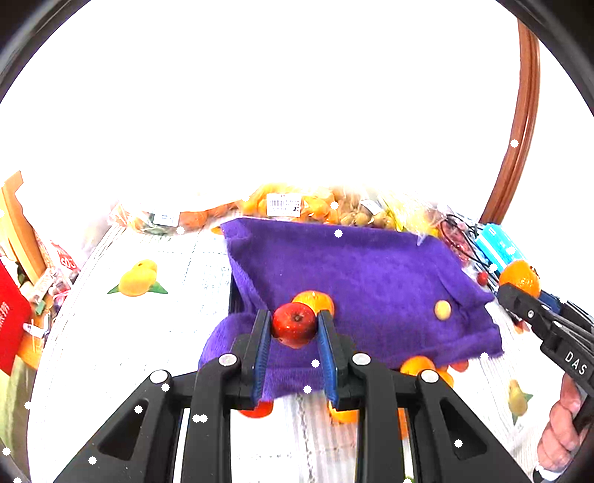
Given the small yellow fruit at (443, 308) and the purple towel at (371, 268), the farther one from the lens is the purple towel.
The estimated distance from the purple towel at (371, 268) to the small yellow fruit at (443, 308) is 11.8 centimeters.
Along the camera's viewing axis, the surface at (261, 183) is 24.9 centimeters out.
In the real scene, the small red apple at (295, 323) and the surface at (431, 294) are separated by 26.6 centimeters, point to point.
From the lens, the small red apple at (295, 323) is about 10.8 centimeters away.
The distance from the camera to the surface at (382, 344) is 21.9 centimeters.
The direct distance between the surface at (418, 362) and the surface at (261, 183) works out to 24.1 centimeters.
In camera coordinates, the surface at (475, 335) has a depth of 19.2 centimeters.
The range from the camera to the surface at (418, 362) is 15.7 centimeters.
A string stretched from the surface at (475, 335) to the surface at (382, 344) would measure 12.1 centimeters.
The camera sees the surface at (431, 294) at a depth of 28.4 centimeters.
